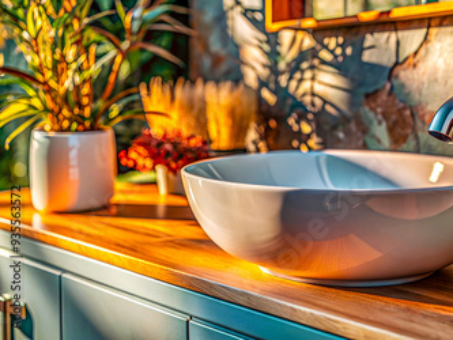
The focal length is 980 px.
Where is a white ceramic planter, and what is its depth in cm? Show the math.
Location: (72, 169)
Edges: (31, 187), (114, 151)
Size in pixels = √((114 − 31)² + (187 − 151)²) = 90 px
True size ≈ 15.0 cm
Distance from the camera = focal length × true size / size in pixels = 980 × 15.0 / 90 = 163.3 cm
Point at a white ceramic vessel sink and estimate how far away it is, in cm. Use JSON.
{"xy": [346, 211], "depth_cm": 114.0}
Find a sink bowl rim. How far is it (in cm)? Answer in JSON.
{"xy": [355, 192], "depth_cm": 113.7}
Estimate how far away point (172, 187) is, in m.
1.80
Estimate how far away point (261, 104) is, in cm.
188.9
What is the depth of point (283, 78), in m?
1.83
